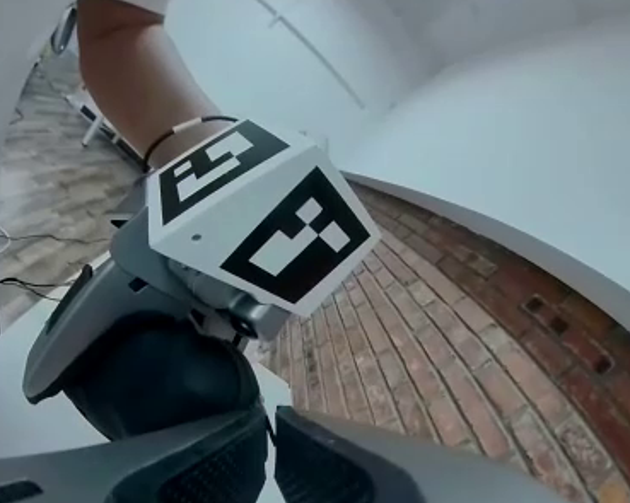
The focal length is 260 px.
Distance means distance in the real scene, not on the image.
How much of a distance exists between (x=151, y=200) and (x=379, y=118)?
2.94 m

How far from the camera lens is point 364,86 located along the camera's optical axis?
247.6cm

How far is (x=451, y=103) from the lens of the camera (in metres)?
1.40

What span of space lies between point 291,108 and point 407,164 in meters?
1.78

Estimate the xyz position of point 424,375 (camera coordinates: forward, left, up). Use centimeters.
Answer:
(53.2, -25.5, -27.4)

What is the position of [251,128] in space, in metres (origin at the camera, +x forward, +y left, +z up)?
(0.123, 0.030, 0.063)

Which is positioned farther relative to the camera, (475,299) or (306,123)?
(306,123)

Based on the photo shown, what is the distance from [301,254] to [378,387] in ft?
1.96

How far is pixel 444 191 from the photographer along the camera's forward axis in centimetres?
78.3

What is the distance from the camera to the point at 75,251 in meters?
1.13

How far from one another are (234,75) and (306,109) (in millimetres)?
796

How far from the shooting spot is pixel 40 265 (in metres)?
0.89

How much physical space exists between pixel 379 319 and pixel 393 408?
0.29 m

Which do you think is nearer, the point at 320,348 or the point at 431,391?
the point at 431,391

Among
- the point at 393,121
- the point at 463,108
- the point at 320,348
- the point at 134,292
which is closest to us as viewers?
the point at 134,292

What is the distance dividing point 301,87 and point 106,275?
284.2cm

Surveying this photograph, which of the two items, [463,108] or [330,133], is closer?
[463,108]

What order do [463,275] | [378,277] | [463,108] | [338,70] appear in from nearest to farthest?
[463,275]
[378,277]
[463,108]
[338,70]

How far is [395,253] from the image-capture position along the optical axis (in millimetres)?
986

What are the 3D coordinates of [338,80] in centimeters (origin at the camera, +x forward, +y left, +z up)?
(243.0, -27.9, 172.3)

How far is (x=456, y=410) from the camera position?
1.399 feet

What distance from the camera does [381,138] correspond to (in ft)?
6.18

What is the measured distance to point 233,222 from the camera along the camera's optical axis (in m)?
0.10
